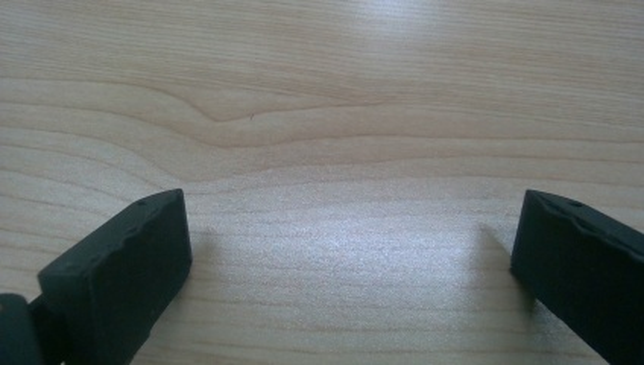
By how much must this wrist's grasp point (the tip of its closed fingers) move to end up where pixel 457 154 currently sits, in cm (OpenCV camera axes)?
(3.8, -1.6, 0.1)

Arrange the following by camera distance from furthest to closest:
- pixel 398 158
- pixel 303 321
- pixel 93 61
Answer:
pixel 93 61 → pixel 398 158 → pixel 303 321

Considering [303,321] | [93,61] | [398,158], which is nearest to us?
[303,321]

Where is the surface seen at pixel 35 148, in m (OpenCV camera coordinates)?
(-0.099, -0.012, 0.114)

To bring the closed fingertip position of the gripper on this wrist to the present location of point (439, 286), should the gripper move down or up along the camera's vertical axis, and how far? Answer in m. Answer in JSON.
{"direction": "down", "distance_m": 0.023}

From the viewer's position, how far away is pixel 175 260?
77 millimetres

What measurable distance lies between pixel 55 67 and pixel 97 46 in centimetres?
1.8

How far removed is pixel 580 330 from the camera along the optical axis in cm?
6.8

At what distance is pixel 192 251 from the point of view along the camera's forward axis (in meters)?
0.097

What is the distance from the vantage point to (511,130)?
118mm

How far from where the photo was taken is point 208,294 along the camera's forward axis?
93mm

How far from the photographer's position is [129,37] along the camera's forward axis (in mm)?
138

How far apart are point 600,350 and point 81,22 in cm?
20.5

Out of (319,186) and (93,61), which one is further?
(93,61)

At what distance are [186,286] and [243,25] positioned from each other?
0.109 metres

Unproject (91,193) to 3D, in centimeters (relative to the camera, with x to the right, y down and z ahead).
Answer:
(-7.4, 0.4, 10.6)

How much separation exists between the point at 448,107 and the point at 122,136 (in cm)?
11.8

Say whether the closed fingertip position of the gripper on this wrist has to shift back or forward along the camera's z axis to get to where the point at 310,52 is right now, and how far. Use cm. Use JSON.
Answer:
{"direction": "forward", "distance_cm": 2.2}

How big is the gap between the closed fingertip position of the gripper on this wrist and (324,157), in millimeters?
17

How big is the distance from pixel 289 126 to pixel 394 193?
0.043 m

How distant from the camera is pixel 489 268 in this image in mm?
96

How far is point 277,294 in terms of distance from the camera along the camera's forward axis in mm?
93

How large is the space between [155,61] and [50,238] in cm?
7.5

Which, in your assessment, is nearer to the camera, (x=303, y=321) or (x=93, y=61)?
(x=303, y=321)

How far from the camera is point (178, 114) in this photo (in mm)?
120

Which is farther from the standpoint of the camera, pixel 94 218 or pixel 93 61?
pixel 93 61

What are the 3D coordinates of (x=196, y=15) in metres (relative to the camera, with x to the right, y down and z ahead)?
(-0.055, -0.073, 0.144)
